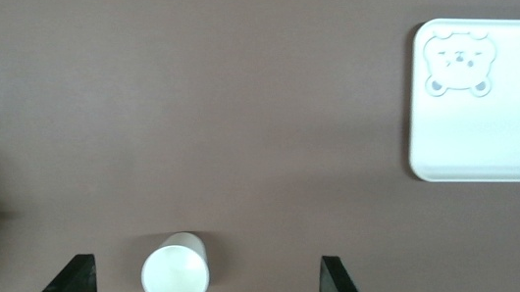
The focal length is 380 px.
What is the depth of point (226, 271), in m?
0.533
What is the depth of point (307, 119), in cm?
52.3
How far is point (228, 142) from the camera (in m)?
0.523
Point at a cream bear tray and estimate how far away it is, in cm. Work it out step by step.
Position in the image: (476, 130)
Opposite edges: (476, 20), (476, 180)
Span in pixels = 180 − 20 = 160 px
Real span ≈ 22.2 cm
Depth = focal length × real span / span in pixels = 380 × 22.2 / 160 = 52.7 cm
